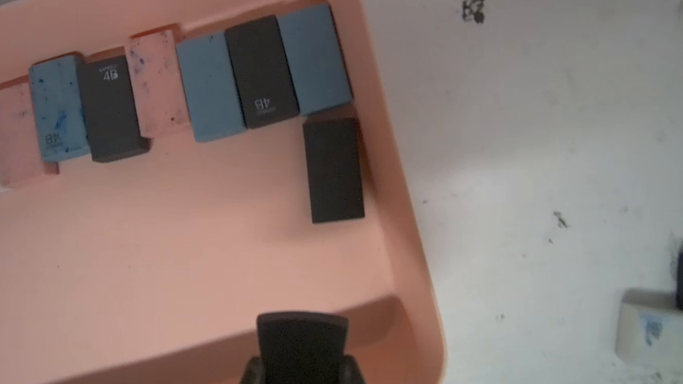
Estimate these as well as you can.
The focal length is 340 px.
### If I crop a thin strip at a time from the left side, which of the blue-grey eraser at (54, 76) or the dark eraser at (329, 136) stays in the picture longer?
the dark eraser

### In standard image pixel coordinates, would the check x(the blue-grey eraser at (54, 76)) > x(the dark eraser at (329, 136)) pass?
no

